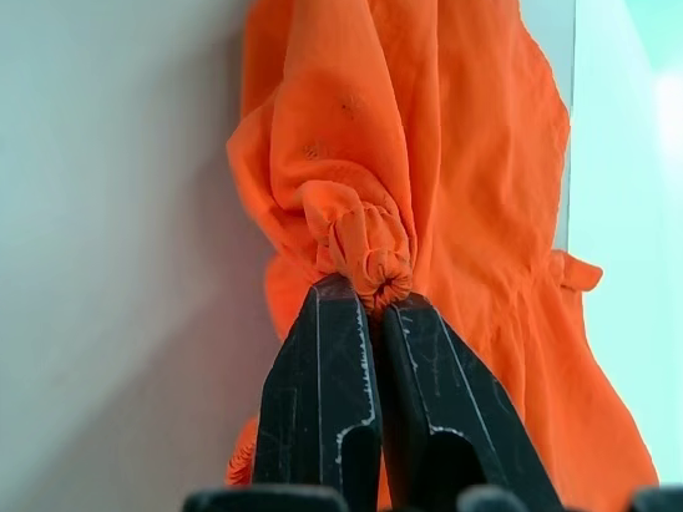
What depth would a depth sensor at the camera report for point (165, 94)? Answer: 15.0 centimetres
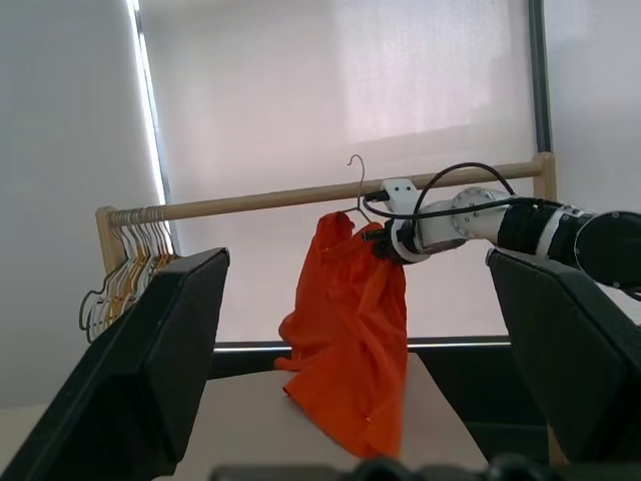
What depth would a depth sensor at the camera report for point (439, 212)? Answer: 46.4 centimetres
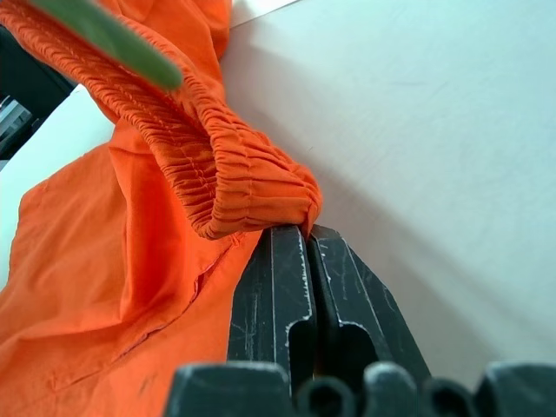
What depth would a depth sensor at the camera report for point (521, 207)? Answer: 10.6 centimetres
